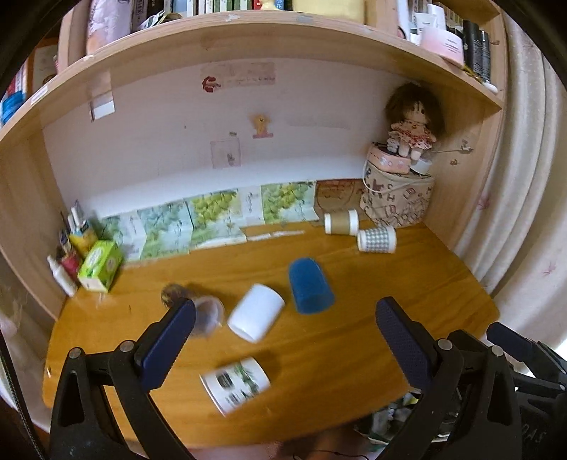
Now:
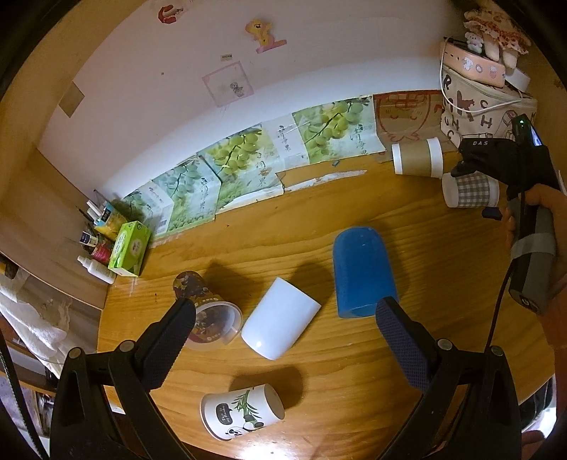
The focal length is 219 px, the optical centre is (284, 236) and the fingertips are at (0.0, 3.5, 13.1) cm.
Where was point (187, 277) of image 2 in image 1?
[176, 287]
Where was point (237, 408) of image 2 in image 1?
[235, 372]
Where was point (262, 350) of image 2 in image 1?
[247, 333]
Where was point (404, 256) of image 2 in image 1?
[333, 280]
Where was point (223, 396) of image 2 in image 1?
[218, 369]
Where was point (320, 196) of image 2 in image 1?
[273, 245]
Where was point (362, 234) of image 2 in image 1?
[309, 262]
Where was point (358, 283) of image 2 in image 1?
[309, 291]
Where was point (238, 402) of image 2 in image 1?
[234, 368]
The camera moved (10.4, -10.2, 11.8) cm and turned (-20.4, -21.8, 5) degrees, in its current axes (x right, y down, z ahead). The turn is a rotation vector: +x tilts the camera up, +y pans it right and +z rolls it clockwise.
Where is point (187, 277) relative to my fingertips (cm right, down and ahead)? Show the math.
Same point in image 1: (176, 287)
Lens distortion: large, but it has little effect on this depth
Corrected for the turn = (176, 287) rotated by (20.4, 21.8, -5) degrees = (270, 211)
Shift in x = 270 − 187 = 83 px
Pixels from centre = 270 − 284 = -14 px
Depth = (focal length × move right − pixels from centre × move ahead) / shift = (219 × 10.4 − (-14) × 11.8) / 83 = (2277.6 − (-165.2)) / 83 = 2442.8 / 83 = 29.4 cm
Right of the camera ≈ -14.1 cm
Down from the camera ≈ 6.0 cm
From the fingertips = (right, down, depth) − fingertips = (-14.1, 6.0, 29.4) − (0.0, 3.5, 13.1) = (-14.1, 2.5, 16.3) cm
Between the fingers? no
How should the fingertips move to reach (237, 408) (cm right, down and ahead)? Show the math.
Same point in image 1: (235, 372)
Lens distortion: too large to triangulate
Depth ≈ 17.9 cm
Right of the camera ≈ -5.0 cm
Down from the camera ≈ 18.8 cm
From the fingertips = (right, down, depth) − fingertips = (-5.0, 18.8, 17.9) − (0.0, 3.5, 13.1) = (-5.0, 15.3, 4.8) cm
Between the fingers? no
